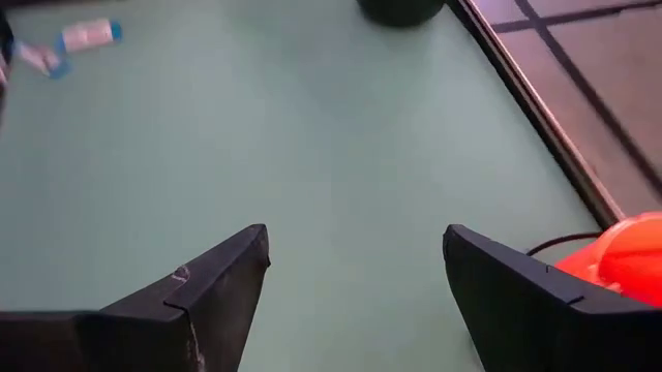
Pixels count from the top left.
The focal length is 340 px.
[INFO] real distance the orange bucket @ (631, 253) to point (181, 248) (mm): 443
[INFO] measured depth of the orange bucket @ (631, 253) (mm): 278
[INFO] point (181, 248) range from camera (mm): 395
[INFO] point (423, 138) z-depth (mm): 468
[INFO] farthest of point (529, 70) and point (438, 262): point (529, 70)
